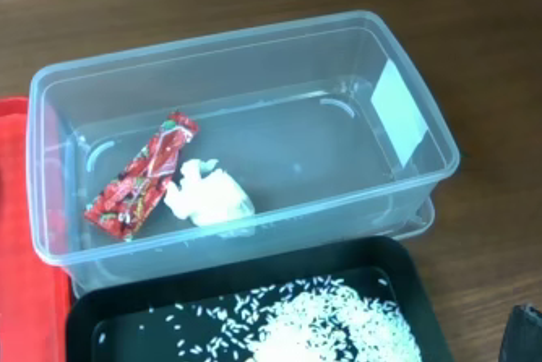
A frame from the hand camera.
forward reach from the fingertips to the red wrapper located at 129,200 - 32.4 centimeters
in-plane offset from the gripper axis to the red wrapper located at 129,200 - 10.7 centimeters to the left / 17.2 centimeters down
